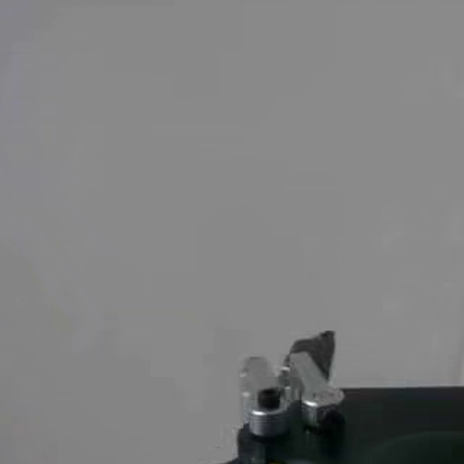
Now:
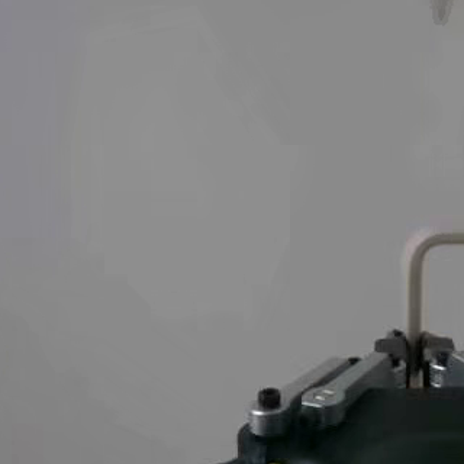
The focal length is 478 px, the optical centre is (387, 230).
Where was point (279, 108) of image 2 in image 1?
[161, 61]
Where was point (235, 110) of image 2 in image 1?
[113, 61]
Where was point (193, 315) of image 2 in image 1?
[66, 276]
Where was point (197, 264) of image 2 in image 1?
[71, 223]
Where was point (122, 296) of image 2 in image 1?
out of view
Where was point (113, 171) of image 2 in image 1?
out of view
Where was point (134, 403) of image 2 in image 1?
out of view
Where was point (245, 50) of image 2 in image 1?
out of view
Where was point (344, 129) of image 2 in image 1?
[231, 89]
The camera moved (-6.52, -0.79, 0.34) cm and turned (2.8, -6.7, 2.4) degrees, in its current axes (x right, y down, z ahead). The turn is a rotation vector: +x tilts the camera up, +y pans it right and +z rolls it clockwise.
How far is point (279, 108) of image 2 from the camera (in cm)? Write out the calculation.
Same point in image 1: (161, 61)
Lens distortion: small
Without the rotation = (161, 61) rotated by (-2.8, 6.7, -2.4) degrees = (223, 102)
Shift in x = 223 − 279 = -56 px
Pixels from centre = 223 − 387 = -164 px
Depth = (focal length × move right − pixels from centre × move ahead) / shift = (478 × (-6.52) − (-164) × 0.34) / (-56) = (-3116.56 − (-55.76)) / (-56) = -3060.8 / (-56) = 54.7 cm
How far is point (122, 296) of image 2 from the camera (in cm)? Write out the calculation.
Same point in image 1: out of view, so can't triangulate
Depth ≈ 58.7 cm
